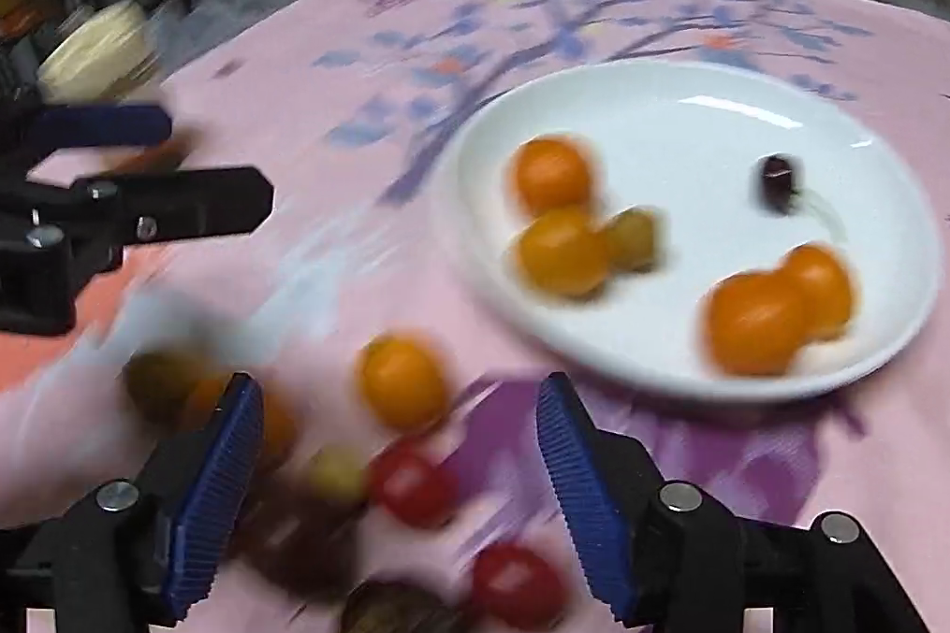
[request] How wide does the lone orange measure? No need to be exact.
[reply] 3cm
[request] So how far is the lone orange at (404, 383) from the white plate at (896, 313)? No need to be exact.
[reply] 20cm
[request] Quick one: depth of the lone orange? No need to be exact.
[reply] 19cm
